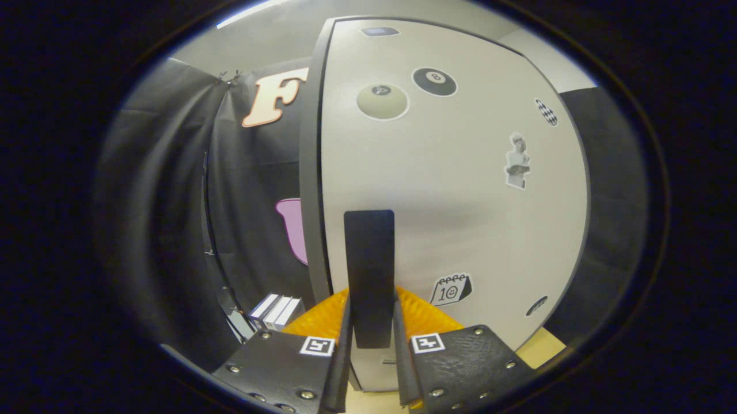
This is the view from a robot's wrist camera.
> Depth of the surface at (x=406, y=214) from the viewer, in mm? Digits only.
137
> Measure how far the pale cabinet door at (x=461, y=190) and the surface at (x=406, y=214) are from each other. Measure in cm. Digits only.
4.9
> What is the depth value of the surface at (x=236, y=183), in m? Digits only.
0.577
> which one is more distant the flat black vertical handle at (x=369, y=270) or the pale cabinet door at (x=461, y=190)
pale cabinet door
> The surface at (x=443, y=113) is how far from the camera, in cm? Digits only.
12.6
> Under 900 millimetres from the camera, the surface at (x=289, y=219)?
Yes.
